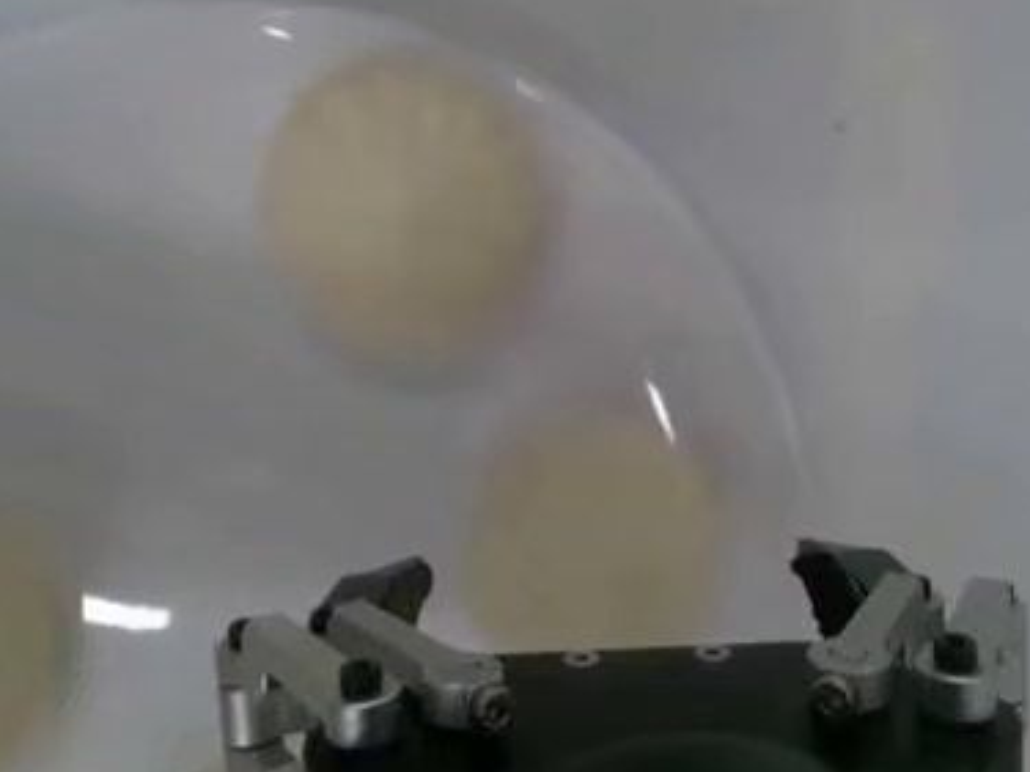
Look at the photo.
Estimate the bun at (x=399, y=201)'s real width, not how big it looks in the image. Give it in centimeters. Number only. 8.5
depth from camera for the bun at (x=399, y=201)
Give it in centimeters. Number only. 28.0
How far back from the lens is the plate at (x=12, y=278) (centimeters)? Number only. 24.7
